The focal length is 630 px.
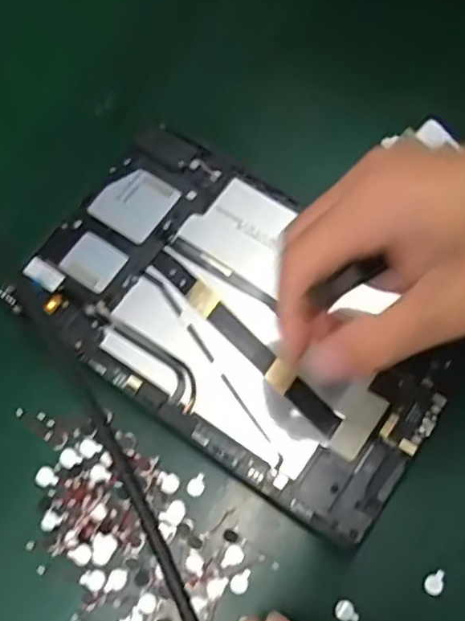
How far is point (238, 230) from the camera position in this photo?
37.7cm

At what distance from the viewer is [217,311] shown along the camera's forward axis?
0.36 meters

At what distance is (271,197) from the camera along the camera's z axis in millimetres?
385

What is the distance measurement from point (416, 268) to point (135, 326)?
17.3 cm

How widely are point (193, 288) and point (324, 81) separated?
24.39 inches

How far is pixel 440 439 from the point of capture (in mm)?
351

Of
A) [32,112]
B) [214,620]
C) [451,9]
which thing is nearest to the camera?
[214,620]

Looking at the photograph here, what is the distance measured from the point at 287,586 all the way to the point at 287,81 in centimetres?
73.8

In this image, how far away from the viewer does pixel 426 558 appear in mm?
321

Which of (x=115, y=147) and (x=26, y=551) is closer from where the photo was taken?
(x=26, y=551)

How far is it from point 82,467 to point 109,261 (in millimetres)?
118

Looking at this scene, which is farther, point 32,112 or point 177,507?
point 32,112

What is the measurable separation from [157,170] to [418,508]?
9.76 inches

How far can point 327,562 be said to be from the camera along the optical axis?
32.1 cm

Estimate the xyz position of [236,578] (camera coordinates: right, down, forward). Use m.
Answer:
(0.002, 0.142, 0.321)

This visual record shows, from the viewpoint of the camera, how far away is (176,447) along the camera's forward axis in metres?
0.35

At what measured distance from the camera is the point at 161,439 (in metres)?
0.35

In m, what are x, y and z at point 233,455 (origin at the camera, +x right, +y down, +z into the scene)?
(0.000, 0.076, 0.322)

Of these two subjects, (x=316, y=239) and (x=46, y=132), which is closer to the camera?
(x=316, y=239)

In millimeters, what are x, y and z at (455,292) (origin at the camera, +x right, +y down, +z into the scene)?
(81, -6, 230)

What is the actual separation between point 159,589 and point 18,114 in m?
0.72

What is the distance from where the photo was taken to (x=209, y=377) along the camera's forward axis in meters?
0.34

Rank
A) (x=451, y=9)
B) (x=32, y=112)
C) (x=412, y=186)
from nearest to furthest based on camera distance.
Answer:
(x=412, y=186) < (x=451, y=9) < (x=32, y=112)
